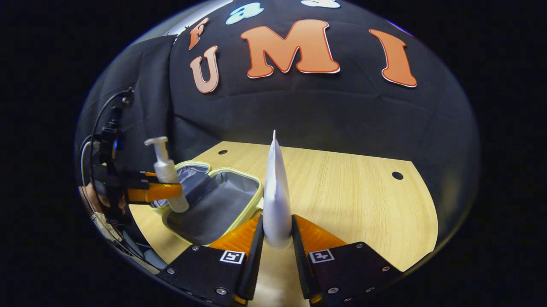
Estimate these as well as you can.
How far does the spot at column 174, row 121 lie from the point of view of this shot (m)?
0.784
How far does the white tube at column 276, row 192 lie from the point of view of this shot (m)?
0.103
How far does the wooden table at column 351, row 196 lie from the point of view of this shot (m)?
0.346
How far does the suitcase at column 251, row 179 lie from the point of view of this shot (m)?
0.390
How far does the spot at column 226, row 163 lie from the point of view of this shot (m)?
0.593
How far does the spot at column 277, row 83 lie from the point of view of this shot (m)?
0.447
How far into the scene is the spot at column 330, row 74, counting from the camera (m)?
0.349
